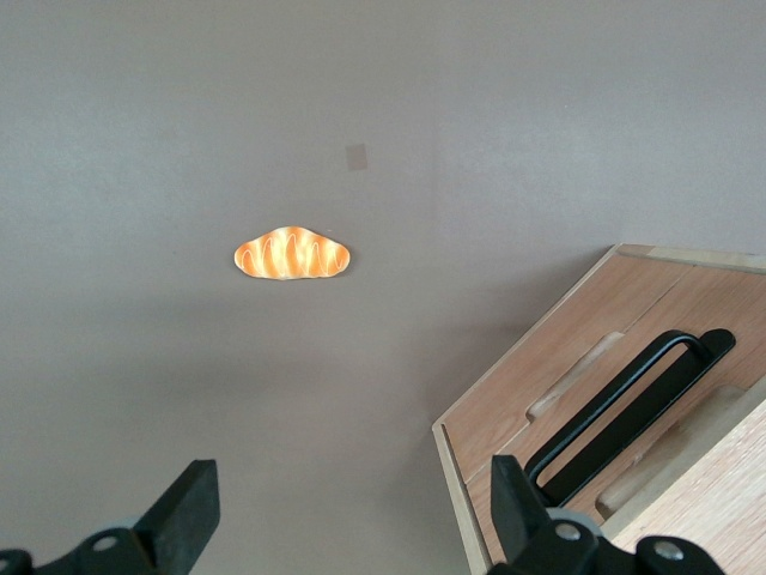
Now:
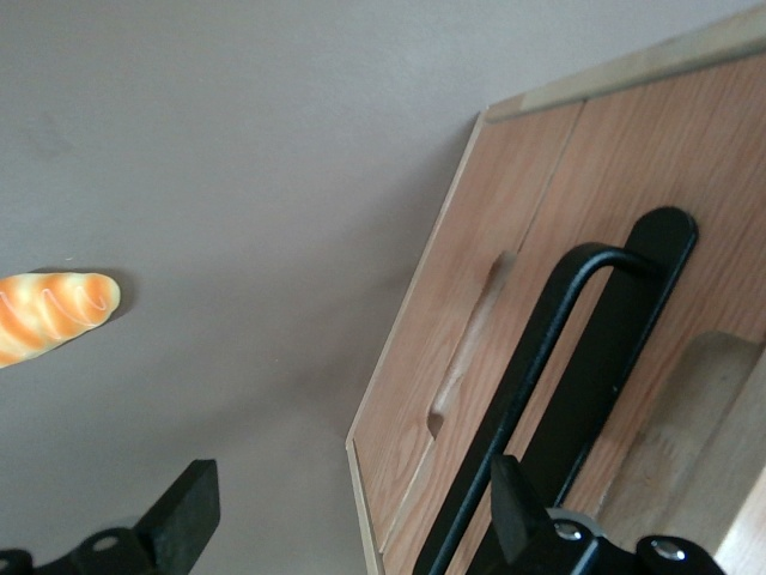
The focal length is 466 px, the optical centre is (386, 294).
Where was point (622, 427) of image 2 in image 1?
[669, 418]
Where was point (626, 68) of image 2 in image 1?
[724, 258]
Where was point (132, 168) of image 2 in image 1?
[392, 194]
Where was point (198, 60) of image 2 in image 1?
[460, 150]
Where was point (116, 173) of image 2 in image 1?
[382, 193]
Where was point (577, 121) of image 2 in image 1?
[685, 275]
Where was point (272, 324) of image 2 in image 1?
[424, 322]
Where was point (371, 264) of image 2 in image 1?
[504, 311]
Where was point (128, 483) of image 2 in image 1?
[282, 387]
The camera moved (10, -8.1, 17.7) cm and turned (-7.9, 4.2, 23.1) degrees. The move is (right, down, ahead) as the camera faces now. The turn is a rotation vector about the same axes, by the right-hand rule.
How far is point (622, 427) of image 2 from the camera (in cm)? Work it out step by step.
Match in image 1: (669, 418)
Lens distortion: small
Without the rotation = (669, 418) rotated by (7.9, -4.2, -23.1) degrees = (634, 242)
Disparity in y = 242 - 427 = -185 px
Pixels from centre = 242 - 294 = -52 px
Depth = (focal length × move down - pixels from centre × move ahead) / disparity = (466 × (-8.1) - (-52) × 17.7) / (-185) = (-3774.6 - (-920.4)) / (-185) = -2854.2 / (-185) = 15.4 cm
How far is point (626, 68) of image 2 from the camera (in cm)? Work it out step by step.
Match in image 1: (724, 258)
Lens distortion: small
Without the rotation = (724, 258) rotated by (7.9, -4.2, -23.1) degrees = (634, 74)
Disparity in x = 634 - 626 = 8 px, too small to triangulate
Estimated depth ≈ 21.3 cm
